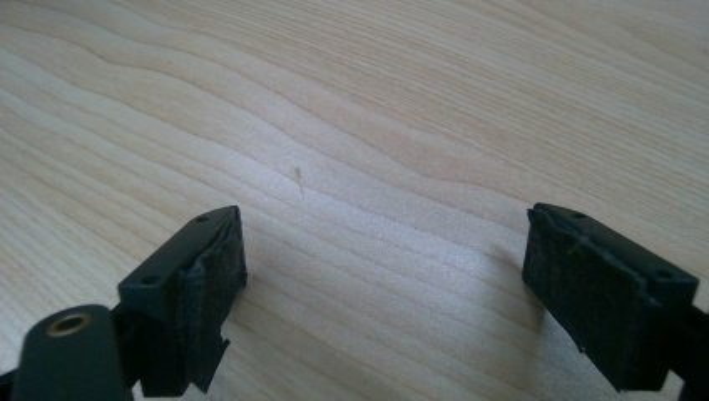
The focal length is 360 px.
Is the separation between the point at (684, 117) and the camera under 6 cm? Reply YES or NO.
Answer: NO
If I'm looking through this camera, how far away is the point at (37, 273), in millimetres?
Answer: 102 mm
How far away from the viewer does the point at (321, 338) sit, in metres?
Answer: 0.094 m
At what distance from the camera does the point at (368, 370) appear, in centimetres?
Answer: 9.1 cm
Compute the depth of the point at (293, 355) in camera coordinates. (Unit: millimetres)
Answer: 92 mm
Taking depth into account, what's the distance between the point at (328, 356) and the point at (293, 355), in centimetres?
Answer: 0.9 cm
